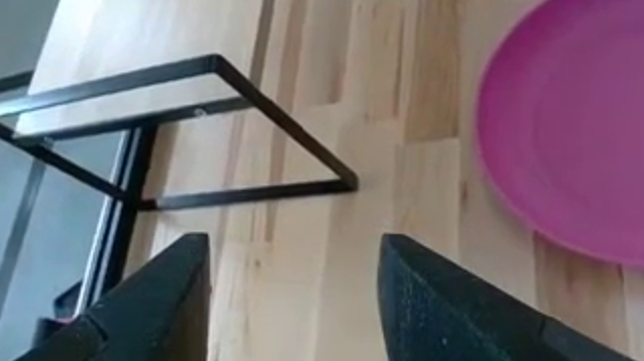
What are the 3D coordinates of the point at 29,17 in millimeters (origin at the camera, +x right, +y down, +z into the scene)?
(-1248, -697, 2632)

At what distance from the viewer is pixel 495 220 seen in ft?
1.369

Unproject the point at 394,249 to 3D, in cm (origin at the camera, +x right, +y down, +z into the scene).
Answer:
(1.1, 1.0, 10.3)

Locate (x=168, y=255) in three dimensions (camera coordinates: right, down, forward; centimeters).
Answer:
(-2.2, 1.1, 9.4)

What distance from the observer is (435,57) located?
48.9 cm

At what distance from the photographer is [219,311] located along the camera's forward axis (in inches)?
18.84

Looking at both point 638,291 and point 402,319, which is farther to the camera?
point 638,291

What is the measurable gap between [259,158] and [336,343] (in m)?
0.165

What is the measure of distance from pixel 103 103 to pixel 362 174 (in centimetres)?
18.7

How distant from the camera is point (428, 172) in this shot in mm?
451

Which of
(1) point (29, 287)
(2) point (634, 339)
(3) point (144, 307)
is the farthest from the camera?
(1) point (29, 287)

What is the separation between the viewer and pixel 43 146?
0.460 meters

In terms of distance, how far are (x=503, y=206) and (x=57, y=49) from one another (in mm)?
326

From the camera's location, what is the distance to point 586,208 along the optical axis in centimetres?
39.2

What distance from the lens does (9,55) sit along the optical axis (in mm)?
2573

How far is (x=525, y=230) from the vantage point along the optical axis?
406 mm

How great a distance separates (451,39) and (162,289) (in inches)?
17.27

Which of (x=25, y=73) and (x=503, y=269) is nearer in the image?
(x=503, y=269)

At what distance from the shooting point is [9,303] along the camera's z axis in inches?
75.75

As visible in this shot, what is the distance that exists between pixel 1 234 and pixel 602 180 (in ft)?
6.927

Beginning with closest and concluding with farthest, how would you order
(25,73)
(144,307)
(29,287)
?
(144,307), (29,287), (25,73)

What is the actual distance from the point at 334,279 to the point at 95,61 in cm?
21.9

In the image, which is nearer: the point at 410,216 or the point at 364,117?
the point at 410,216
